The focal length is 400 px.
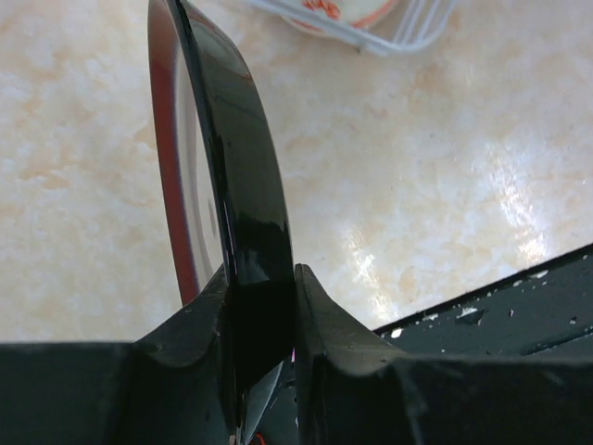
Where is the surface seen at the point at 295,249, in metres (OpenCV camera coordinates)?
(-0.002, 0.024, 0.356)

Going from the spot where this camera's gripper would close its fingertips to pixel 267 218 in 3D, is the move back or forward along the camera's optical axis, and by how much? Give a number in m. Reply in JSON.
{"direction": "back", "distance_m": 0.034}

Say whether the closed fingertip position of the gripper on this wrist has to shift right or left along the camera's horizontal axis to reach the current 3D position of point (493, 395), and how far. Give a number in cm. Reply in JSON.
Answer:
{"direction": "right", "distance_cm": 2.7}

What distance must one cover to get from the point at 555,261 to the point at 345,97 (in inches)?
8.64

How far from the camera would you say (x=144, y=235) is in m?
0.364

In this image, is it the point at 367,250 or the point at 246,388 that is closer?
the point at 246,388

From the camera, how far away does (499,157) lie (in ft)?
1.092

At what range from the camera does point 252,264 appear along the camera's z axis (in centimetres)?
10.9

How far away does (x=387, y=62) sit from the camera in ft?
1.070

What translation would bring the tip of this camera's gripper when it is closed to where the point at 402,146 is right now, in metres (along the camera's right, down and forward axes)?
(0.098, -0.081, 0.187)

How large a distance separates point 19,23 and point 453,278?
0.445m

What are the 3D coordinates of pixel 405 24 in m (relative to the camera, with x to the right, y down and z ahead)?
(0.085, -0.156, 0.321)

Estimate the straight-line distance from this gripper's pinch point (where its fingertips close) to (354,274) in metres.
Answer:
0.218

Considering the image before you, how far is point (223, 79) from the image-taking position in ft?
0.372

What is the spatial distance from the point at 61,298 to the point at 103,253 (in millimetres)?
69

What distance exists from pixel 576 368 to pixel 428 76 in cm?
32.9

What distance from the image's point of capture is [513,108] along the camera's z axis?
0.326 metres

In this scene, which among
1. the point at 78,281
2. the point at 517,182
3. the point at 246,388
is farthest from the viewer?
the point at 78,281

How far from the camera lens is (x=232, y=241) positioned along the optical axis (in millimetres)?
105

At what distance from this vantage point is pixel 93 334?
384 mm

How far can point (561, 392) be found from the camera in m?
0.033

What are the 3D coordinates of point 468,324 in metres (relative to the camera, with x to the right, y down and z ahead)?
(0.147, 0.087, 0.355)

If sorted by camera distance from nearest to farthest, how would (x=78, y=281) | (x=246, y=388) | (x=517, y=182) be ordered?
1. (x=246, y=388)
2. (x=517, y=182)
3. (x=78, y=281)

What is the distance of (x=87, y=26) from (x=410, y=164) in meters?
0.303

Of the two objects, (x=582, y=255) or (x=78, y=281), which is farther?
(x=78, y=281)

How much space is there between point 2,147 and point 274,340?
381 mm
